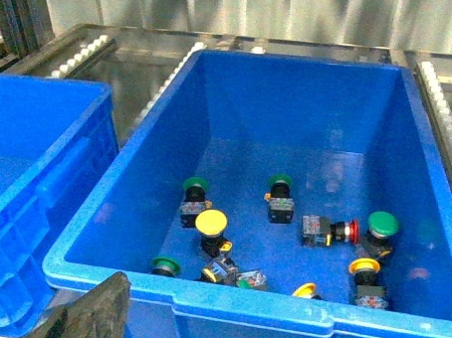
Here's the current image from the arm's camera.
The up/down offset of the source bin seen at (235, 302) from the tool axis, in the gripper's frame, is 0.146 metres down.
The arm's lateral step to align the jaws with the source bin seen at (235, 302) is 0.023 metres to the left.
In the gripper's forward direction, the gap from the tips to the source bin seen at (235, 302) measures 0.145 metres.
